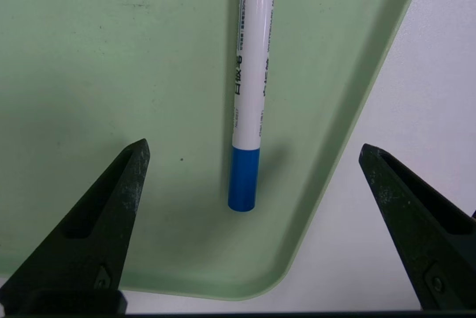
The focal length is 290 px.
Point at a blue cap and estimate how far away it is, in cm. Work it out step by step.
Location: (243, 180)
Edge pixels: (230, 178), (257, 181)
Span in the image = √((257 − 230)² + (181 − 178)²) = 27 px
True span ≈ 1.5 cm
Distance from the camera = focal length × true span ÷ span in the image = 290 × 1.5 ÷ 27 = 16.1 cm
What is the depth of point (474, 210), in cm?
21.3
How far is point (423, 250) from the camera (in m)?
0.083
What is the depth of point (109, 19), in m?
0.133
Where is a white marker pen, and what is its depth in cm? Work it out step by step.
Location: (247, 104)
Edge pixels: (234, 104), (263, 106)
Span in the image = √((263 − 234)² + (106 − 104)²) = 29 px
True span ≈ 1.5 cm
Distance from the camera = focal length × true span ÷ span in the image = 290 × 1.5 ÷ 29 = 15.0 cm
